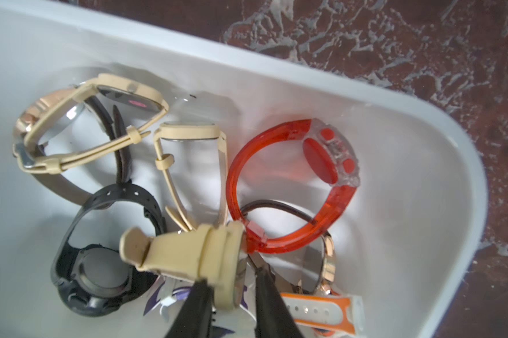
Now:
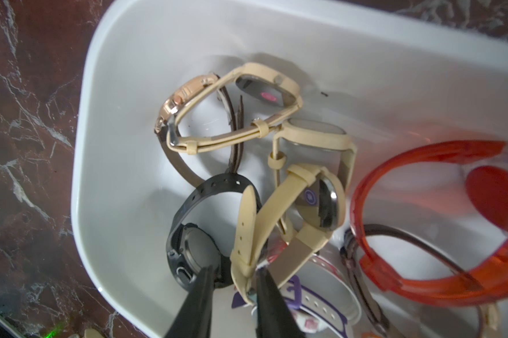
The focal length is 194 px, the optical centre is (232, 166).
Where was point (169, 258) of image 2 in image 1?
[59, 288]
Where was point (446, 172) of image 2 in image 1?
[293, 148]
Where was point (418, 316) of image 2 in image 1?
[301, 264]
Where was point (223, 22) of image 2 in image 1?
[50, 36]
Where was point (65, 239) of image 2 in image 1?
out of view
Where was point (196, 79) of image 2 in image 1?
[53, 93]
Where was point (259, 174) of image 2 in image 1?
[152, 178]
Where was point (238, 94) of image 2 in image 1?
[110, 104]
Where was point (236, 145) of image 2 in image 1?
[117, 155]
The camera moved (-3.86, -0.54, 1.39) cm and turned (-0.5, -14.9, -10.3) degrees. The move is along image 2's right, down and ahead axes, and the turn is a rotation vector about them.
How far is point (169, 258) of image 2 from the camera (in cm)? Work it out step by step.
Match in image 1: (59, 288)
Lens distortion: small, but non-square pixels can throw off triangulation
Depth by eye ≈ 12.2 cm
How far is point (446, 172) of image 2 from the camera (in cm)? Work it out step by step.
Match in image 1: (293, 148)
Lens distortion: small
Without the rotation = (293, 148) rotated by (0.5, 14.9, 10.3) degrees = (358, 161)
Parallax in x = 358 − 446 = -88 px
Pixels from centre = 358 − 232 = 126 px
Depth = (focal length × move right − pixels from centre × move ahead) ÷ parallax = (194 × (-3.86) − 126 × 1.39) ÷ (-88) = (-748.84 − 175.14) ÷ (-88) = -923.98 ÷ (-88) = 10.5 cm
